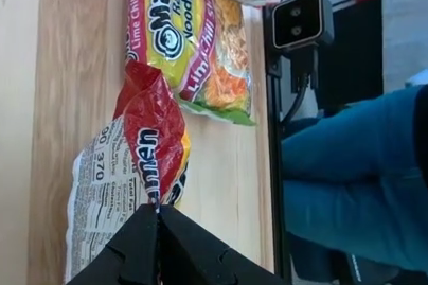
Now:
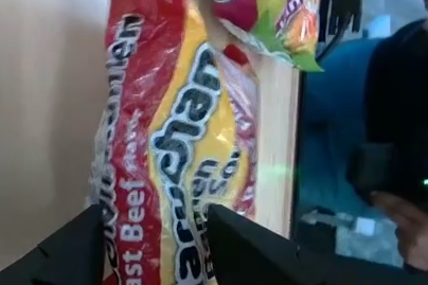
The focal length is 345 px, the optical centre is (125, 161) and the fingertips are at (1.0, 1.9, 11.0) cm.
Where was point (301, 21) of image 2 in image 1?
[216, 86]
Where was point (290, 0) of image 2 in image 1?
[194, 70]
